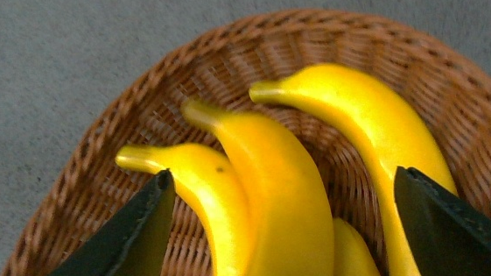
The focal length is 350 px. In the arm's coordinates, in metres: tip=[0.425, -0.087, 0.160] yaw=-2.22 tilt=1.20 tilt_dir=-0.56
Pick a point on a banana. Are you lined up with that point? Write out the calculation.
Banana: pixel (389, 136)
Spot straight below the gripper: (294, 241)
Error right in the image ≈ 0.055 m
Error up in the image ≈ 0.057 m
Image right, in the arm's axes = (cos(yaw), sin(yaw)) = (cos(-2.22), sin(-2.22)) = (-0.605, -0.797)
Image up, in the arm's axes = (-sin(yaw), cos(yaw)) = (0.797, -0.605)
Move = error right · image right + error up · image up = 0.055 · (-0.605, -0.797) + 0.057 · (0.797, -0.605) = (0.012, -0.078) m
Target = tip + move = (0.425, -0.087) + (0.012, -0.078) = (0.437, -0.165) m
Length of the move = √(0.012² + (-0.078)²) = 0.079 m
Lined up (within 0.02 m)? 0.079 ≥ 0.02, so no
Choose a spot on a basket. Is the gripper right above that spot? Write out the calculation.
Basket: pixel (473, 120)
Spot straight below the gripper: (294, 241)
Error right in the image ≈ 0.098 m
Error up in the image ≈ 0.059 m
Image right, in the arm's axes = (cos(yaw), sin(yaw)) = (cos(-2.22), sin(-2.22)) = (-0.605, -0.797)
Image up, in the arm's axes = (-sin(yaw), cos(yaw)) = (0.797, -0.605)
Move = error right · image right + error up · image up = 0.098 · (-0.605, -0.797) + 0.059 · (0.797, -0.605) = (-0.012, -0.114) m
Target = tip + move = (0.425, -0.087) + (-0.012, -0.114) = (0.413, -0.201) m
Length of the move = √((-0.012)² + (-0.114)²) = 0.115 m
Lined up (within 0.02 m)? 0.115 ≥ 0.02, so no
